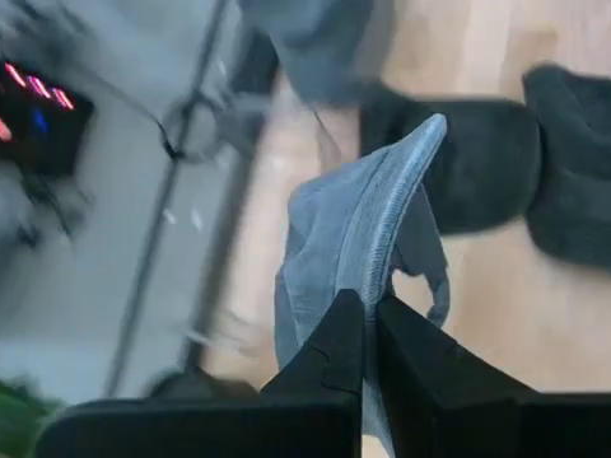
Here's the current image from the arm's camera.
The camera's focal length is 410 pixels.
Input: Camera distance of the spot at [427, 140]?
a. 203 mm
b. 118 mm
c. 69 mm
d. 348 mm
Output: b
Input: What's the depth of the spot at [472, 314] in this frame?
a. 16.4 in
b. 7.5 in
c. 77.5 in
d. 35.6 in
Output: a
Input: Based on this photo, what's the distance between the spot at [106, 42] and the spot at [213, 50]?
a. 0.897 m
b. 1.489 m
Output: a
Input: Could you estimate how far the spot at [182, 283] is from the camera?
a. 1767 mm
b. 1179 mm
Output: a
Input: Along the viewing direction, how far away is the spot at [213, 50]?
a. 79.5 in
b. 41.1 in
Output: a
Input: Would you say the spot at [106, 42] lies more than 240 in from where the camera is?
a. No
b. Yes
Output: a
